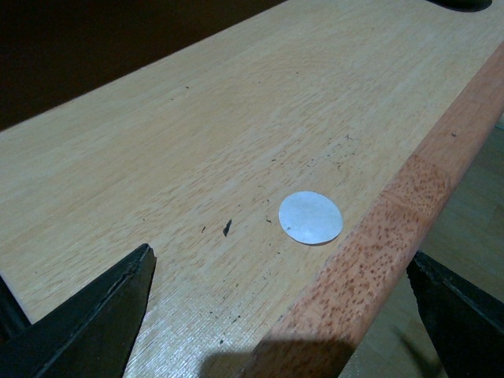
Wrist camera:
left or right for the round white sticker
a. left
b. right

b.

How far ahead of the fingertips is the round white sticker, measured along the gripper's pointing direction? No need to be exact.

2 cm

